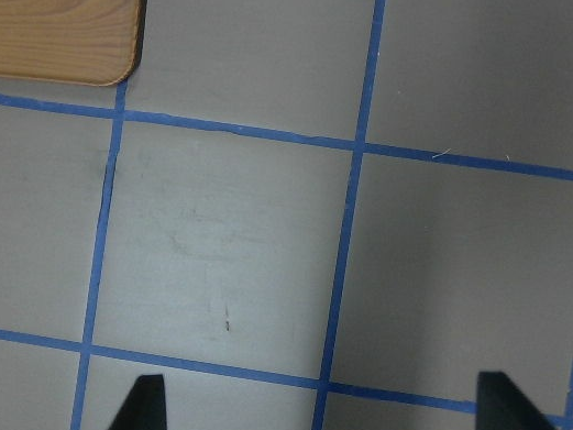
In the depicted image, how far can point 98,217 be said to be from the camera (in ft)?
1.675

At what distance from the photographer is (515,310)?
503mm

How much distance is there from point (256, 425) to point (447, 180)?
307mm

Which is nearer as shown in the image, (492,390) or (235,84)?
(492,390)

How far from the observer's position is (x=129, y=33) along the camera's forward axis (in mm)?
499

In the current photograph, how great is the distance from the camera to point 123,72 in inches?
19.65

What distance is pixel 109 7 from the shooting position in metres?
0.498

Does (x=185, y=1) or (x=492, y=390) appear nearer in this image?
(x=492, y=390)

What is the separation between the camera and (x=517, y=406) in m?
0.126

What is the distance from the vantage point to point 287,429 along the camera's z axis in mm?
514

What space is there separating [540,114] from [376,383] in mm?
308

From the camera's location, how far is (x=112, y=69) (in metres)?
0.500

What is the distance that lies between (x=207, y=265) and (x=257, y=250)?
53 millimetres

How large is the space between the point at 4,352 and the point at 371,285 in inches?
14.89

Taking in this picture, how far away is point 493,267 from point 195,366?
31.1 centimetres

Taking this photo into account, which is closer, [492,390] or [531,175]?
[492,390]

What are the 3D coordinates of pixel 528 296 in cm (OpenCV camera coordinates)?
(23.6, 7.9, 50.2)

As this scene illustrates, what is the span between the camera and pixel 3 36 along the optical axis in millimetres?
503

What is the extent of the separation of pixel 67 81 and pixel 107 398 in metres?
0.322

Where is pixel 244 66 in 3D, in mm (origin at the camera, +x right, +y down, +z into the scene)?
(-42, -147, 500)

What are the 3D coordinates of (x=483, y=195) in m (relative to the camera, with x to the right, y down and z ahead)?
(0.192, -0.019, 0.499)
